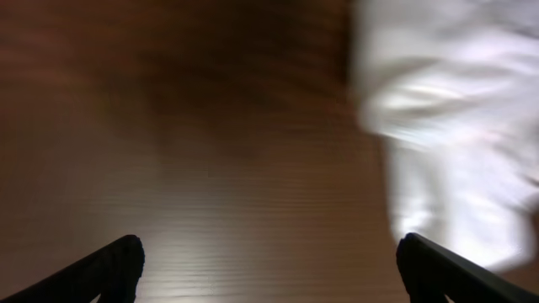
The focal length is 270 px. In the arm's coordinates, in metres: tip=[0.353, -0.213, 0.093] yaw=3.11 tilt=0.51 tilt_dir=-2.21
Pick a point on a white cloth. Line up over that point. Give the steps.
White cloth: at (446, 66)
Spot straight below the gripper: (225, 193)
Error right in the image ≈ 0.190 m
Error up in the image ≈ 0.104 m
Image right, in the arm's axes = (cos(yaw), sin(yaw)) = (cos(3.11), sin(3.11)) = (-1.000, 0.032)
Image up, in the arm's axes = (-sin(yaw), cos(yaw)) = (-0.032, -1.000)
Move = error right * image right + error up * image up = 0.190 * (-1.000, 0.032) + 0.104 * (-0.032, -1.000) = (-0.193, -0.098) m
Goal = tip + move = (0.353, -0.213) + (-0.193, -0.098) = (0.160, -0.311) m
Length of the move = sqrt((-0.193)^2 + (-0.098)^2) = 0.216 m
Lined up already (within 0.02 m)? 0.216 >= 0.02, so no
